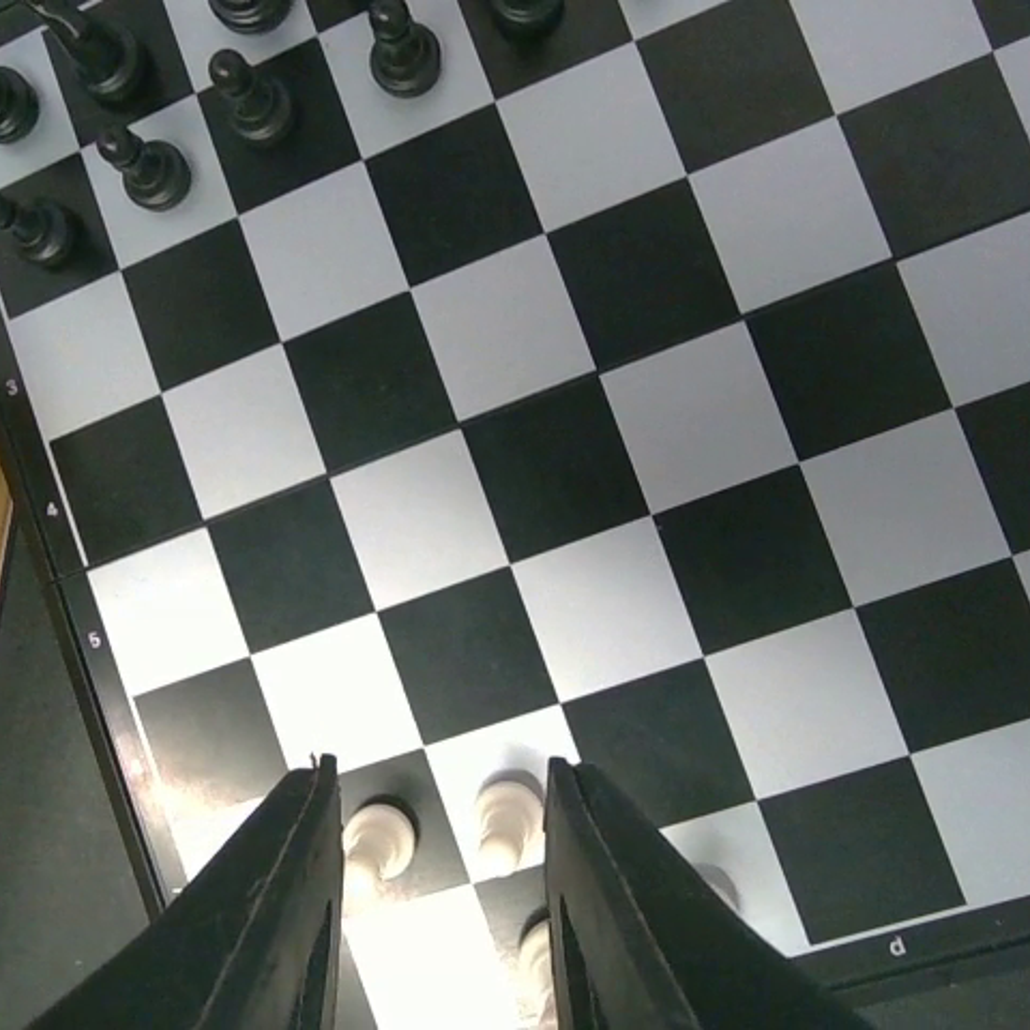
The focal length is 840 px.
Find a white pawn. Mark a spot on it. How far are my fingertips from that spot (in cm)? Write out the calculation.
Where the fingertips would meet: pixel (442, 809), depth ≈ 9.6 cm
White pawn: pixel (509, 814), depth ≈ 17.9 cm
Forward = object depth − fingertip depth = 17.9 − 9.6 = 8.3 cm
Right of the fingertips ≈ 1.7 cm
Down from the fingertips ≈ 3.0 cm
Distance = √(forward² + right² + down²) = √(8.3² + 1.7² + 3.0²) = 9.0 cm
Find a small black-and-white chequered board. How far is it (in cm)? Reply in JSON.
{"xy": [625, 402], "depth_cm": 17.8}
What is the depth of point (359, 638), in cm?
18.8
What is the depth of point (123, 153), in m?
0.180
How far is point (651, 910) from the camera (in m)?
0.060
